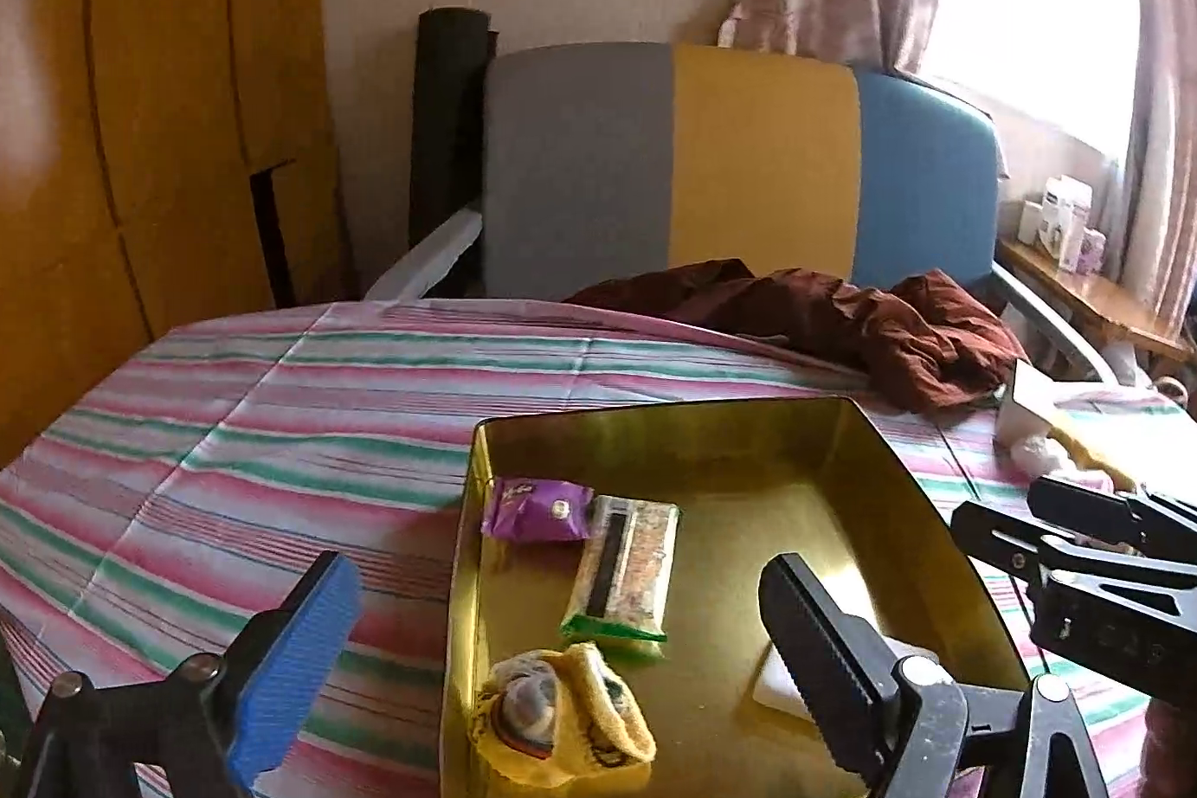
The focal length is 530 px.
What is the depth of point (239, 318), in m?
0.659
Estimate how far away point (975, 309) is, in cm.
64.8
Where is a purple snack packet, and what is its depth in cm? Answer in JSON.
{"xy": [536, 511], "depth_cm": 32.0}
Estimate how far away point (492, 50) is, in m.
1.026
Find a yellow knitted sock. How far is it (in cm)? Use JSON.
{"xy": [562, 718], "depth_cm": 18.8}
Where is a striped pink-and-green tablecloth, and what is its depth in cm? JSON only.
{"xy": [233, 459], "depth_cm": 40.8}
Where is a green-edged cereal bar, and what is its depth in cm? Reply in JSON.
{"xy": [622, 577], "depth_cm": 28.3}
